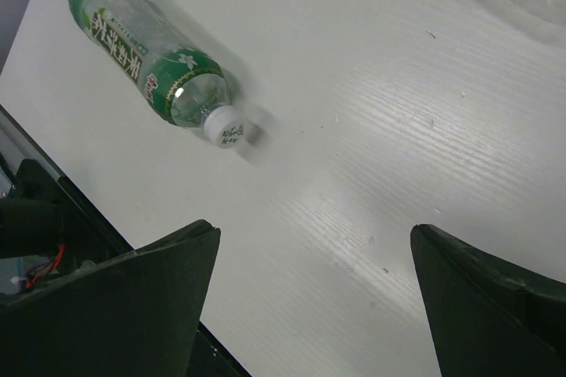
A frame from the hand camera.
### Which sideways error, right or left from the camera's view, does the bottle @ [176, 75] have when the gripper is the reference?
left

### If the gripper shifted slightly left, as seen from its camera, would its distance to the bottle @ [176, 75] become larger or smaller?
smaller

